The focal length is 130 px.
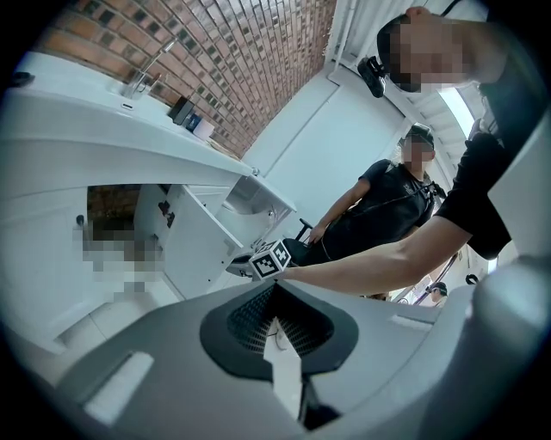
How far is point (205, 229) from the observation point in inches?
14.63

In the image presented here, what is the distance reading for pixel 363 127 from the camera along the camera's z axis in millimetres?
1235

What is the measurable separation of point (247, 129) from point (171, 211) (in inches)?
45.48

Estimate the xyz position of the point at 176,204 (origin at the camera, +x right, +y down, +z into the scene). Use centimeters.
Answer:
(-33.6, -4.4, 37.5)

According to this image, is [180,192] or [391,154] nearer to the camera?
[180,192]

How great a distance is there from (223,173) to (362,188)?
705 mm

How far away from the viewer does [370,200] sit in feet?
1.934

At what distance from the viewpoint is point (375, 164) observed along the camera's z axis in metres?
0.600

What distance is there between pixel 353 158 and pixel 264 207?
120.3cm

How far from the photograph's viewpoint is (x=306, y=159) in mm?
1412

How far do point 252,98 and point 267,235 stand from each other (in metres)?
1.226

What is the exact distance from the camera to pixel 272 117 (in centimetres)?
131.2

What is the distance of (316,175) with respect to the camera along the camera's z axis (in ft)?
4.712

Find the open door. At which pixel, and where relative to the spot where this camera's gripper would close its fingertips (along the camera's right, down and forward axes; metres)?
[202, 250], offset (-0.250, 0.055, 0.281)

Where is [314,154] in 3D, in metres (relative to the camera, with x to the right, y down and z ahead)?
(0.449, -0.740, 1.388)

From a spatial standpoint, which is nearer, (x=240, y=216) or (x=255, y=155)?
(x=240, y=216)

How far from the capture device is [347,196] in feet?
2.195
